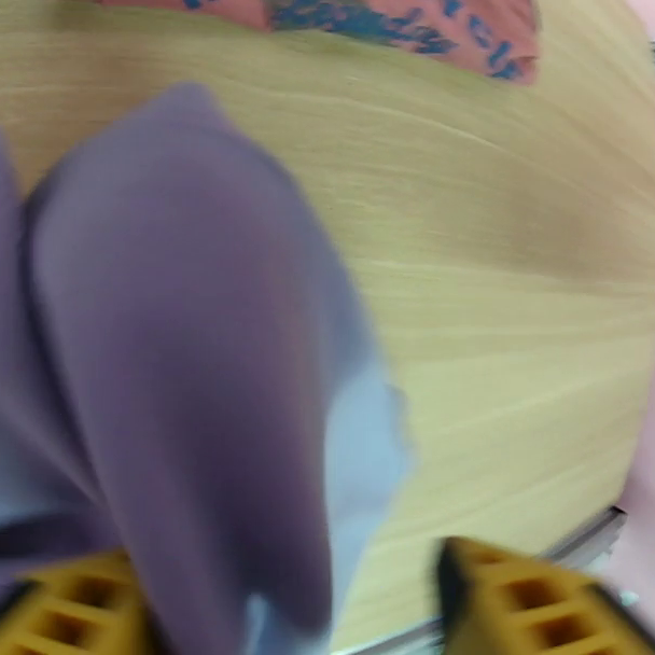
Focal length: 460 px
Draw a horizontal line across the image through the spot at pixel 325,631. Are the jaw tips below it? No.
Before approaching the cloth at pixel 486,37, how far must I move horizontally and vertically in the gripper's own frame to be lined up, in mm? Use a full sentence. Aligning the claw with the cloth at pixel 486,37 in the end effector's frame takes 103 millimeters to the right and 147 millimeters up.
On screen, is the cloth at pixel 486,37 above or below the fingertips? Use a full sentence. The cloth at pixel 486,37 appears above the fingertips in the image.
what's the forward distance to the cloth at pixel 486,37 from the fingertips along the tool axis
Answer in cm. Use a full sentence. Depth-wise, along the approach, the cloth at pixel 486,37 lies in front of the fingers by 20.1 centimeters.
